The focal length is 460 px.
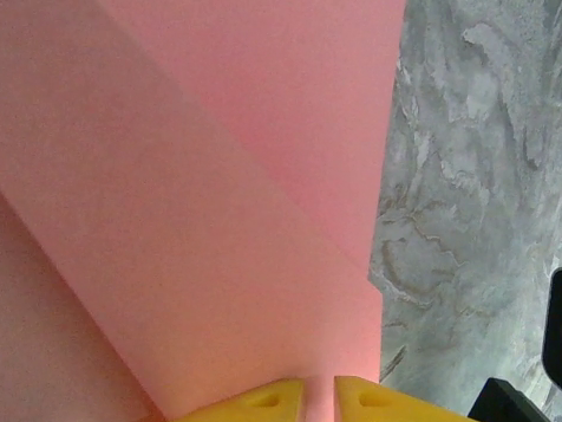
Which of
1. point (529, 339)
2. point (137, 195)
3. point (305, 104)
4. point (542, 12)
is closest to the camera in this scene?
point (137, 195)

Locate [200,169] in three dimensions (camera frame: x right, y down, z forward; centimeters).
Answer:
(-1.2, -0.6, 7.0)

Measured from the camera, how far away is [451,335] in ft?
0.61

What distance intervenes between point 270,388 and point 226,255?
0.084 feet

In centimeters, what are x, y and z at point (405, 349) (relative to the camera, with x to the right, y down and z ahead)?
(4.2, 4.7, 15.3)

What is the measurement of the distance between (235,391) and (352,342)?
0.04 m

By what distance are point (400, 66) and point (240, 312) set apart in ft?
0.21

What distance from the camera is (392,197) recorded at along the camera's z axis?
0.12m

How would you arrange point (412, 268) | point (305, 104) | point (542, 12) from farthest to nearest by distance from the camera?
point (542, 12) > point (412, 268) > point (305, 104)

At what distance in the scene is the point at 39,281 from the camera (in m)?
0.06

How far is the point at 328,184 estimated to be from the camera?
0.10 meters

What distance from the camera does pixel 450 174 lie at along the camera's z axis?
0.14 m

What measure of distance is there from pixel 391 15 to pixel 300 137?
35 millimetres

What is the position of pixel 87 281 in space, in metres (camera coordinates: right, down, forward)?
(-0.026, 0.010, 0.064)

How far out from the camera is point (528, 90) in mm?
174

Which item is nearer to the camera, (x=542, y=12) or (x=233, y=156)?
(x=233, y=156)

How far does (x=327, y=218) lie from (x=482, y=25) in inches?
3.10

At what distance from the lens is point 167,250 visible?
69 mm

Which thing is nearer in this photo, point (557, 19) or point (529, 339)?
point (557, 19)

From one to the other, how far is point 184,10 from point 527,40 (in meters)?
0.14

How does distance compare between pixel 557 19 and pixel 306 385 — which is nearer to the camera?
pixel 306 385

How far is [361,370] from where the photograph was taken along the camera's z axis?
0.386 feet

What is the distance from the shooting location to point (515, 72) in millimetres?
159
